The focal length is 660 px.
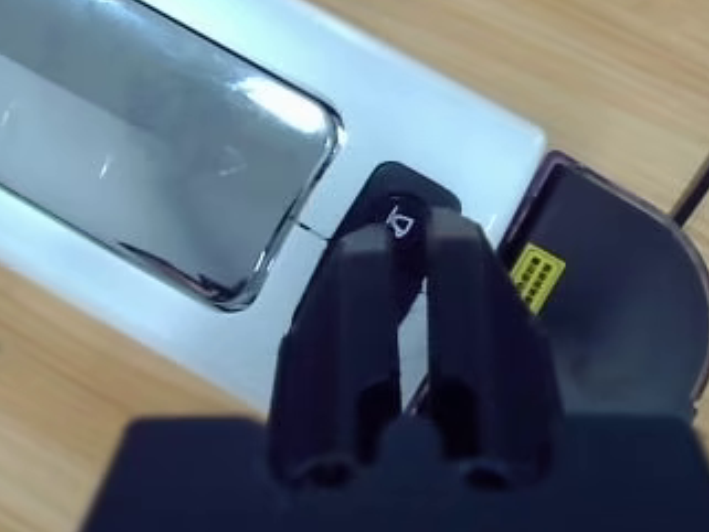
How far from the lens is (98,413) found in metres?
0.377

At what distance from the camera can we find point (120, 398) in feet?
1.233

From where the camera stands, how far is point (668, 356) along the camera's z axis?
0.177 m

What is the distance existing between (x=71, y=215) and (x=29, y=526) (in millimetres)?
305

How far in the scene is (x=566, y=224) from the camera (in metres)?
0.182

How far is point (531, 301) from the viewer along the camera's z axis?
0.602ft

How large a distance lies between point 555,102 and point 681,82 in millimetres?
67

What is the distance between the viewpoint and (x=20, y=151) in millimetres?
147

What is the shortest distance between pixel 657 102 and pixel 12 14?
0.996 feet

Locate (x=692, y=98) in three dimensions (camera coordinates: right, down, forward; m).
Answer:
(0.179, -0.089, 0.334)

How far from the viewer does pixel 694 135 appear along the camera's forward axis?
0.334m

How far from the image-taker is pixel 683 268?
177mm

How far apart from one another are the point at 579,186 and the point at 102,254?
125 mm

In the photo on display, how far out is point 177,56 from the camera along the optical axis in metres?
0.143

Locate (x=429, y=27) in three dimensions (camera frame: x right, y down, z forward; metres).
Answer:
(0.041, -0.130, 0.355)

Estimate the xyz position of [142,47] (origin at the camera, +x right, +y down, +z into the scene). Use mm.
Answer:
(-45, -47, 144)

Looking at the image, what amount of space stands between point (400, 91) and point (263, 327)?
0.198ft
